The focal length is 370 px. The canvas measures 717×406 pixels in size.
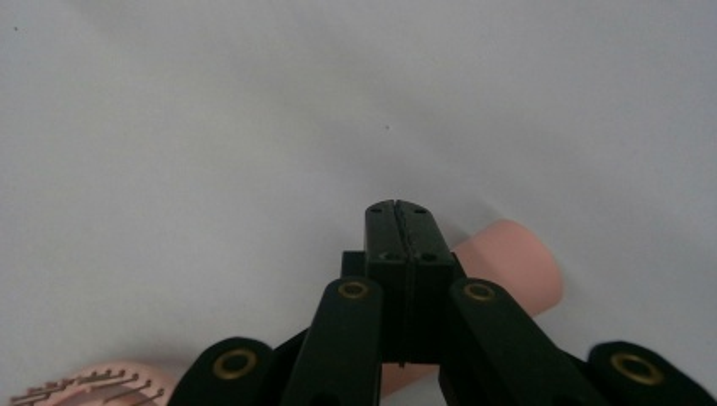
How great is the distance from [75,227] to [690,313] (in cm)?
21.7

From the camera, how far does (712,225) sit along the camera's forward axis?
136 millimetres

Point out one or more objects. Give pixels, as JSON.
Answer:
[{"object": "handle", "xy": [516, 261]}]

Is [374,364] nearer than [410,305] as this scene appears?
Yes

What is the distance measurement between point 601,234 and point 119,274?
17.1cm

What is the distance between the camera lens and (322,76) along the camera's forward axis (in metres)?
0.147

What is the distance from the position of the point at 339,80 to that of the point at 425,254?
95mm

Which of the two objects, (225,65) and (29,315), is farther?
(225,65)

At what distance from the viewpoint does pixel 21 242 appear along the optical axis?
0.408ft

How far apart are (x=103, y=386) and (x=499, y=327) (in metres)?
0.120

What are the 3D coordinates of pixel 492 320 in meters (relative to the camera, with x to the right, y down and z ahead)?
(0.023, 0.020, 0.061)

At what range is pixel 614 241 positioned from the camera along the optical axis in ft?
0.441

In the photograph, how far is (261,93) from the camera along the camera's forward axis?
0.144 meters

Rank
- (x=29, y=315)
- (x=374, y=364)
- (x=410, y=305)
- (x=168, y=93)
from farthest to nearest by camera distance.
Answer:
(x=168, y=93), (x=29, y=315), (x=410, y=305), (x=374, y=364)

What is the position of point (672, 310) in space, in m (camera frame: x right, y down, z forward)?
(0.110, 0.038, 0.128)

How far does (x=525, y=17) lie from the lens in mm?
160

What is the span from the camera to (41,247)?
4.89 inches

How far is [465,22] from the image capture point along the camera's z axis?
0.518 feet
